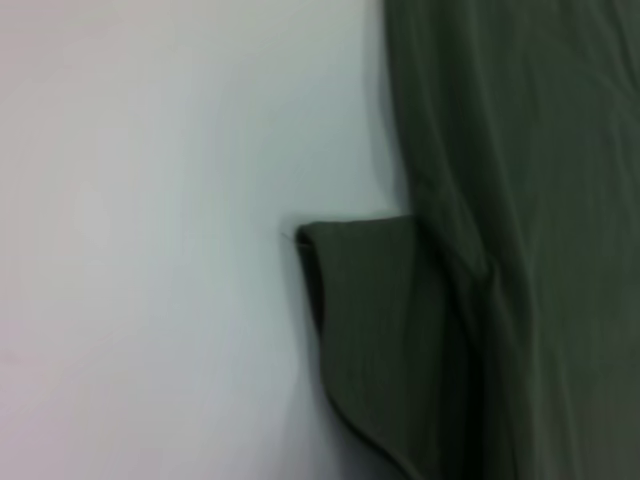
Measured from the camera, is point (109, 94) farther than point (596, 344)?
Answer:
no
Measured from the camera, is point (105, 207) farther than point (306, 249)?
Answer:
no
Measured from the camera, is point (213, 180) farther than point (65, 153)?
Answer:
yes
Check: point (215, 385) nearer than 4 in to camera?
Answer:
no
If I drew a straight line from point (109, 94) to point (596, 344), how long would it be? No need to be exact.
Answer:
10 in
